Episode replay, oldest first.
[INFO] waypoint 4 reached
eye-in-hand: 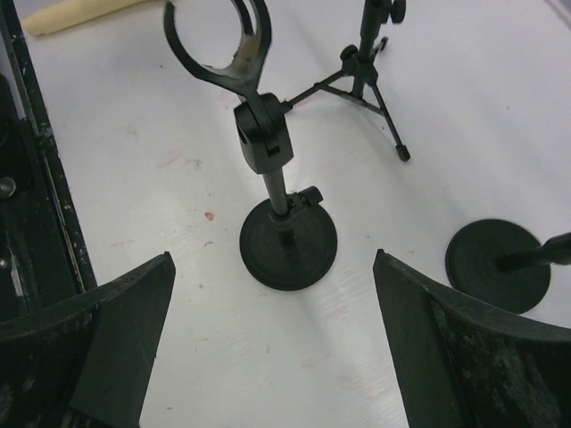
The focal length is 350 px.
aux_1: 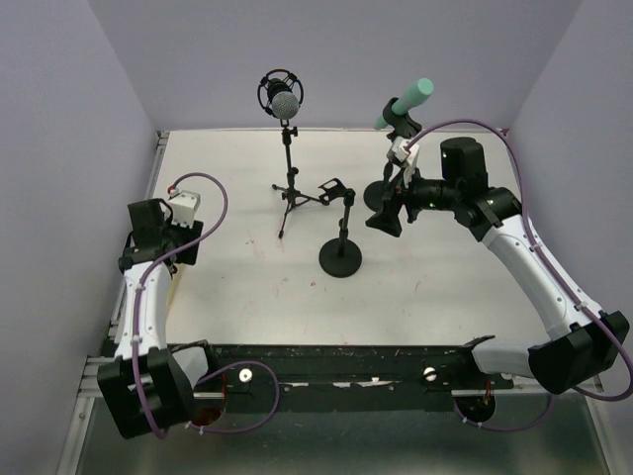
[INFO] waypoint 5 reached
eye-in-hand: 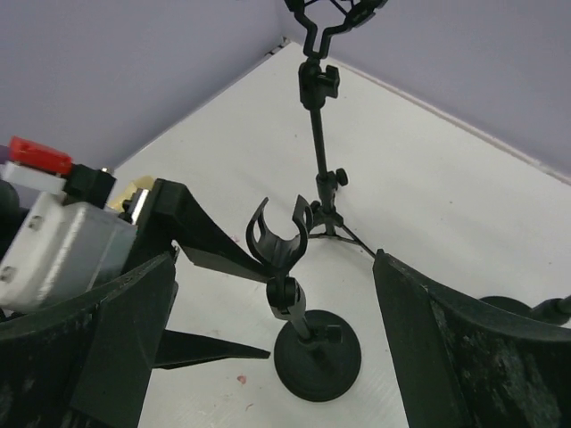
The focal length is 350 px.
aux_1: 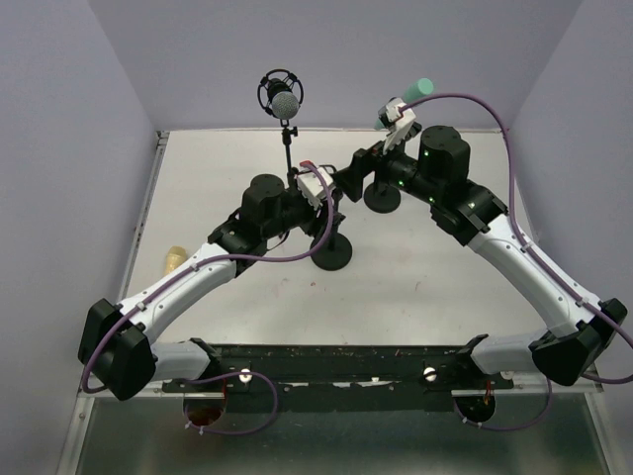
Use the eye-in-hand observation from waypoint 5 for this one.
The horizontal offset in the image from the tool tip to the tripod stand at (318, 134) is 1.5 in right.
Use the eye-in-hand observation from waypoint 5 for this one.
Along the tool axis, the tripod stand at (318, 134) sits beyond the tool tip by 7.9 in.
